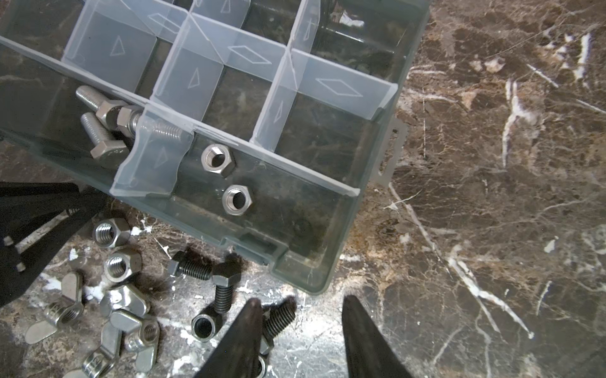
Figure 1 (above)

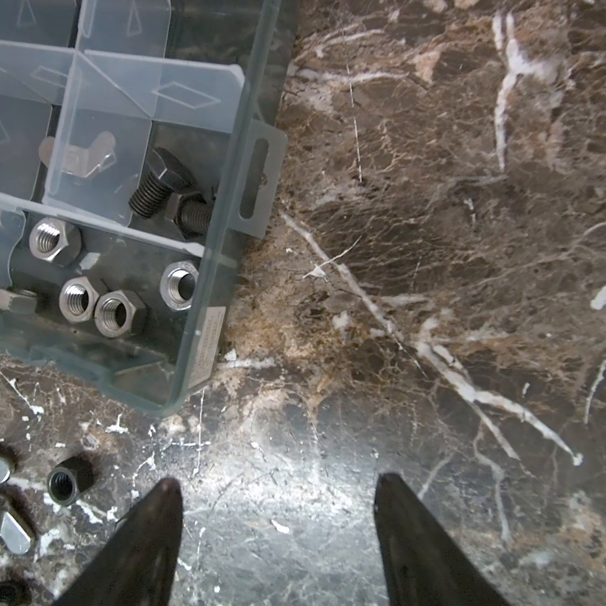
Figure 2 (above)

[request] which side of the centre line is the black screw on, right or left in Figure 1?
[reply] Left.
